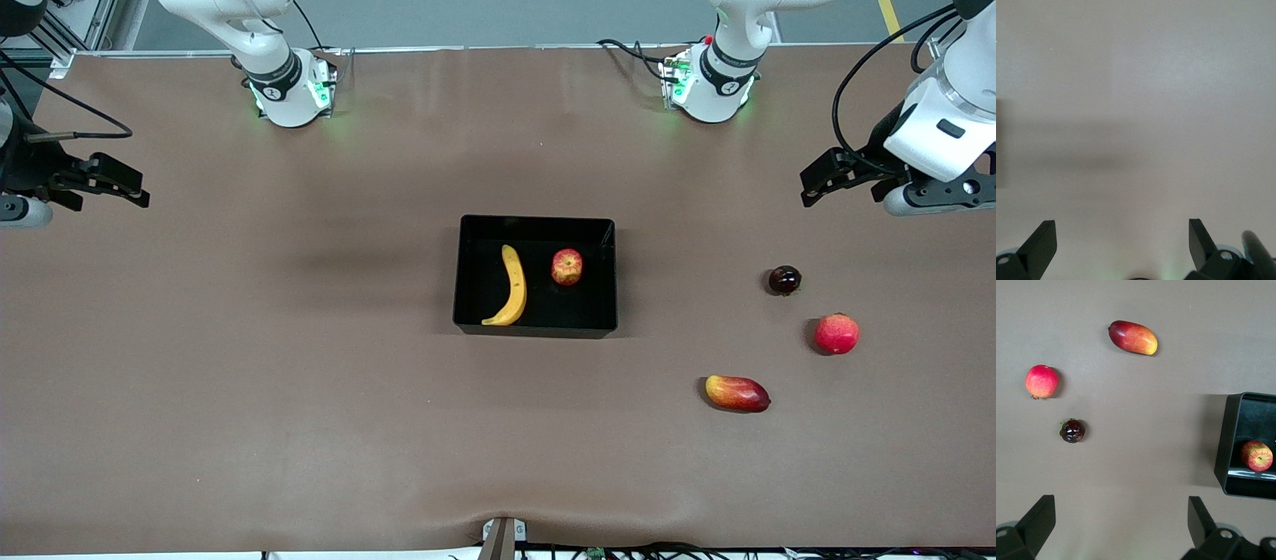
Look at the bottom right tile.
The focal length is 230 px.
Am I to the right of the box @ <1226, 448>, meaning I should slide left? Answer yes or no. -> no
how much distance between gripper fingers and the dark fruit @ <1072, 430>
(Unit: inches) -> 16.8 inches
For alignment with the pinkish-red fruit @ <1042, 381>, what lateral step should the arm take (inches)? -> 8.2 inches left
